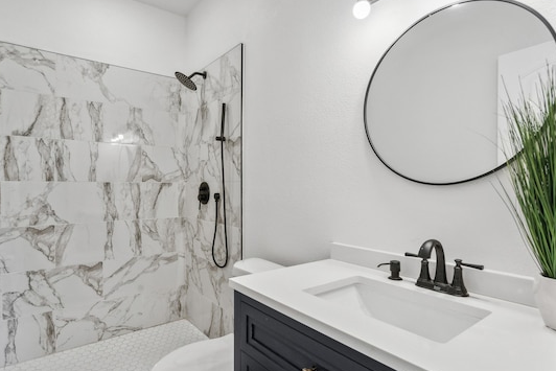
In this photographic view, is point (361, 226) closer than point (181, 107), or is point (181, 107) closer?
point (361, 226)

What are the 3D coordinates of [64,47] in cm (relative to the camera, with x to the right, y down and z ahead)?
(-158, -102, 233)

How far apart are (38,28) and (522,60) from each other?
2799 mm

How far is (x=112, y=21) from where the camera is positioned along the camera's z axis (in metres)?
2.55

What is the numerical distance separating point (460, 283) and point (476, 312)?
0.37 ft

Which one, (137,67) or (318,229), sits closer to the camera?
(318,229)

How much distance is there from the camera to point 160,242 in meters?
2.76

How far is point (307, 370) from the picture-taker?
2.93ft

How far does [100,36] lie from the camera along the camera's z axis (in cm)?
250

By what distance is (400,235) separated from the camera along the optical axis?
130 centimetres

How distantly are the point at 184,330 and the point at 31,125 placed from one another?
77.0 inches

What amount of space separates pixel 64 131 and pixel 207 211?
1.21 metres

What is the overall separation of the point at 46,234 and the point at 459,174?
2563 mm

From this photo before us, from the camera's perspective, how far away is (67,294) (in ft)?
7.60

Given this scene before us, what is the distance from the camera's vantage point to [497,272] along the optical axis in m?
1.05

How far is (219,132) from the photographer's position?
240 centimetres

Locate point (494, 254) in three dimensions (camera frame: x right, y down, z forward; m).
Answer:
(0.68, 0.22, 1.06)

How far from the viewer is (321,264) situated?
143 centimetres

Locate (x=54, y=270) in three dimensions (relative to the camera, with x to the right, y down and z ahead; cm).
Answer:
(-163, 62, 227)

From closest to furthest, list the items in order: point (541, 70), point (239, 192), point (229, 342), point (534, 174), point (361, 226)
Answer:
point (534, 174) < point (541, 70) < point (361, 226) < point (229, 342) < point (239, 192)

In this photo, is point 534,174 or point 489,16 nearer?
point 534,174

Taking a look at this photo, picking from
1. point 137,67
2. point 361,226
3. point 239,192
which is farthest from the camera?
point 137,67

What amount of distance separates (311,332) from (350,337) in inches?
5.8
